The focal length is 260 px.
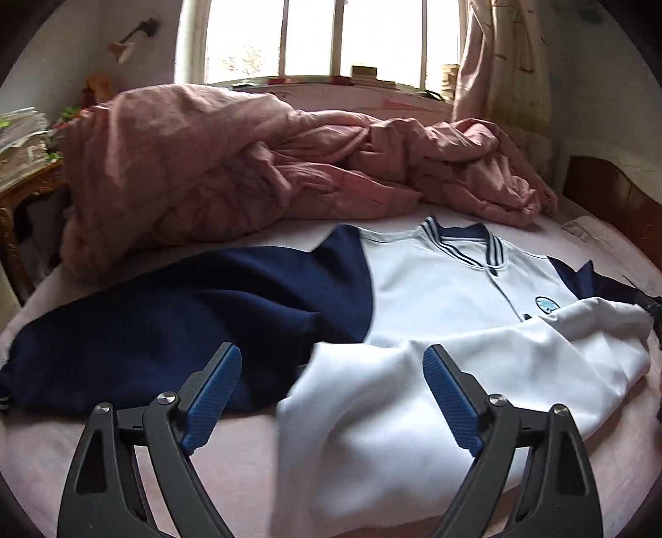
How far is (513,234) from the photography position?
507 millimetres

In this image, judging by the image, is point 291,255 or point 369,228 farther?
point 369,228

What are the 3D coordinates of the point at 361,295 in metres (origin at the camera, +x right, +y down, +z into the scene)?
(0.037, 0.022, 0.288)

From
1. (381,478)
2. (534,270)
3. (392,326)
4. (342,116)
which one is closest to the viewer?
(381,478)

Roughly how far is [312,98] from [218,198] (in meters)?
0.868

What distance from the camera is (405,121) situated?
0.482m

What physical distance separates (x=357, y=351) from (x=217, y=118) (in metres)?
0.349

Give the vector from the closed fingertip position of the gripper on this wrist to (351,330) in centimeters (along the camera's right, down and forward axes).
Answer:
(2.2, 1.8, 10.9)

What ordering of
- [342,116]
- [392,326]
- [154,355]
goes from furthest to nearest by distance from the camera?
[342,116] > [392,326] > [154,355]

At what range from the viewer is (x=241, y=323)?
0.228 m

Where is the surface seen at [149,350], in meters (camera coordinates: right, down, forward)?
(-0.165, 0.069, 0.183)

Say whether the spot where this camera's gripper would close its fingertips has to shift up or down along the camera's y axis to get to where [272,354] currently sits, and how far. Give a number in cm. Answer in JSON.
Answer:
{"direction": "down", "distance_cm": 3.1}

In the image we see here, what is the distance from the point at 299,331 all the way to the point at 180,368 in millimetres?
110

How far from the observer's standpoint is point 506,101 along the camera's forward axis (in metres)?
0.761

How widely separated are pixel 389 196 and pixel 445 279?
0.772ft

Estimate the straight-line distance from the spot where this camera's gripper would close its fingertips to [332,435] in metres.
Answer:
0.072

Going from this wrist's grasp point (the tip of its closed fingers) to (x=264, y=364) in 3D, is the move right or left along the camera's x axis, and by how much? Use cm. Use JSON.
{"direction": "left", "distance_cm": 5.3}

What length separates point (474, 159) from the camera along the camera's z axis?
578 millimetres

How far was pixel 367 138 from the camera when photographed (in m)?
0.526

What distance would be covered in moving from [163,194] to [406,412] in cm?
36.4

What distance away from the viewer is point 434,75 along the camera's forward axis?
3.042 feet

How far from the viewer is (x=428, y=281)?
322 mm

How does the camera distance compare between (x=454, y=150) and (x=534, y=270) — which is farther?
(x=454, y=150)

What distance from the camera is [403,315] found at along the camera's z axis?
26.4cm

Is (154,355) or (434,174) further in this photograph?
(434,174)

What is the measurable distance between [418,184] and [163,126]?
1.842 ft

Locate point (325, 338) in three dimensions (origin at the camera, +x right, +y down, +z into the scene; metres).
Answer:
(-0.003, 0.055, 0.218)
